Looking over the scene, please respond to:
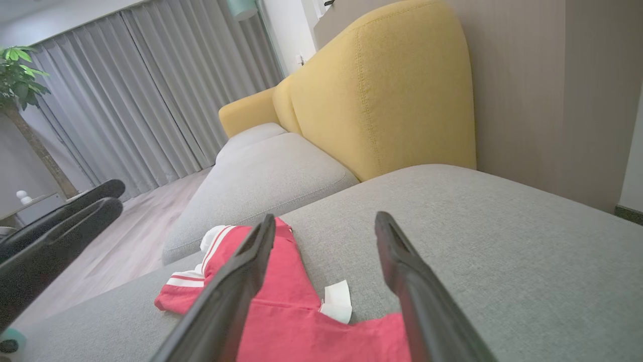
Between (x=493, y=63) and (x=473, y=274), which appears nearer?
(x=473, y=274)

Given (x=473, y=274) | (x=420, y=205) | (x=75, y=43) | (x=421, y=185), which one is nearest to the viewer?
(x=473, y=274)

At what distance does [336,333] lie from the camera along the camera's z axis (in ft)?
0.626

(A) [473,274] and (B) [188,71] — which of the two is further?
(B) [188,71]

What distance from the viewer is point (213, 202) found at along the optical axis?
0.712 m

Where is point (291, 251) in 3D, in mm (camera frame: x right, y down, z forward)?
(-35, 57, 279)

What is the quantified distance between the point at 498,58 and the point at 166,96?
3.654 m

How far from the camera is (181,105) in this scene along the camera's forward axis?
10.457 feet

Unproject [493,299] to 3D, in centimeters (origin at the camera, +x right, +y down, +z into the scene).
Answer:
(14.1, 8.1, 20.0)

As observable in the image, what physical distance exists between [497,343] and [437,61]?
1.857 ft

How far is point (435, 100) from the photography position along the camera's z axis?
56.8cm

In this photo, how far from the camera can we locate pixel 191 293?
0.296 m

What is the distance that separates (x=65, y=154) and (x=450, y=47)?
14.006 feet

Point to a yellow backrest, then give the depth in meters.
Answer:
(381, 90), 0.539 meters

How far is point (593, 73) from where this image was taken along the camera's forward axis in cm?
44.4

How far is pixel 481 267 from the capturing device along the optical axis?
230mm

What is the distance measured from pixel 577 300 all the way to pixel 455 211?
15.2cm

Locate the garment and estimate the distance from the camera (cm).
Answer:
[311,327], 19.3 cm

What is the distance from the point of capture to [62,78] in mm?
2772
